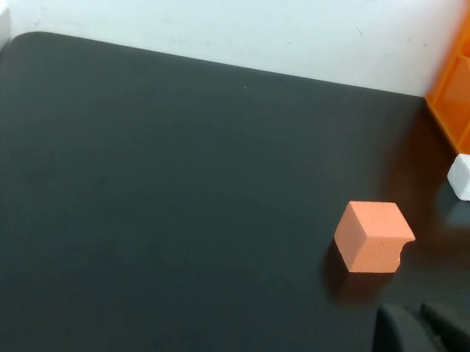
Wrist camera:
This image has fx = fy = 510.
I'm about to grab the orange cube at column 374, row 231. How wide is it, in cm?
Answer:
roughly 5.9 cm
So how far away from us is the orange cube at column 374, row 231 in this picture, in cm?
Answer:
roughly 36.8 cm
